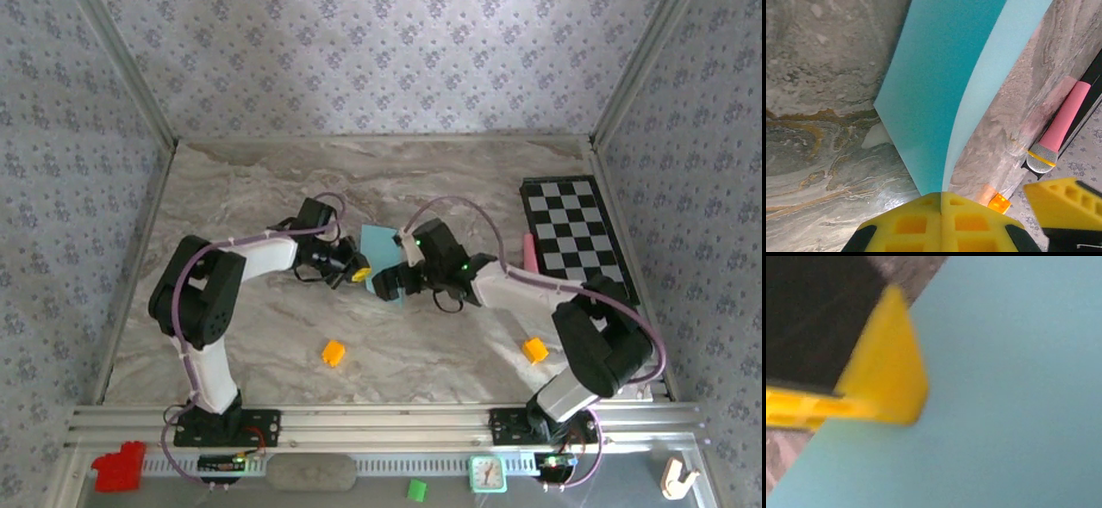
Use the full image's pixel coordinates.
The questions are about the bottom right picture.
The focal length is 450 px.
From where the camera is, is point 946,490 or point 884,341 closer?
point 884,341

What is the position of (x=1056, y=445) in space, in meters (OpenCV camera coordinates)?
(0.042, 0.022, 0.150)

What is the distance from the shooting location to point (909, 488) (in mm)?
148

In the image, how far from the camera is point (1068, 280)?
0.162 m

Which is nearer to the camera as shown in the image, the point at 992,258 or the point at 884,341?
the point at 884,341

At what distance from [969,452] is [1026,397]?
2.8 cm

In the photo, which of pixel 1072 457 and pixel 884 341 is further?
pixel 1072 457

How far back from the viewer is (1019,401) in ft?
0.505

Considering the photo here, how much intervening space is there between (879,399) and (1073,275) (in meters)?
0.088

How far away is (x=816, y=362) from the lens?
108mm

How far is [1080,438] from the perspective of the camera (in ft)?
0.493

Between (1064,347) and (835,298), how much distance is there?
0.082m

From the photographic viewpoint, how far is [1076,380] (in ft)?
0.507

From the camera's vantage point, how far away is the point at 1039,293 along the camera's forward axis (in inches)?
6.38

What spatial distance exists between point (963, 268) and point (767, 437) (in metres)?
0.117

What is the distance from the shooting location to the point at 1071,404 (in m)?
0.153

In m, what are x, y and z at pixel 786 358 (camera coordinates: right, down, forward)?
(-0.034, -0.005, 0.105)
